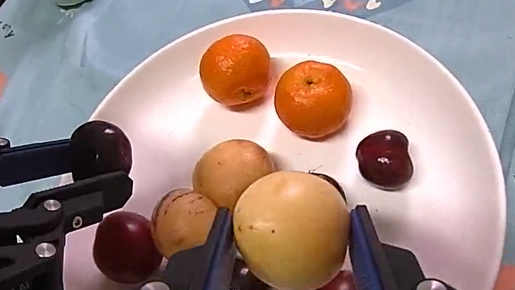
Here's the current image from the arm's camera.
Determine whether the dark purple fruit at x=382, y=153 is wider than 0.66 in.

yes

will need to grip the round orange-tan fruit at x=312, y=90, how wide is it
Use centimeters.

about 4.4 cm

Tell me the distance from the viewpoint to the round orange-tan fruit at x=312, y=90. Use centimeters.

about 21.2 cm

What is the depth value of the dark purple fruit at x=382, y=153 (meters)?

about 0.196 m

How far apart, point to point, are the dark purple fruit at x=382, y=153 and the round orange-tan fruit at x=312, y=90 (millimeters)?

about 51 mm

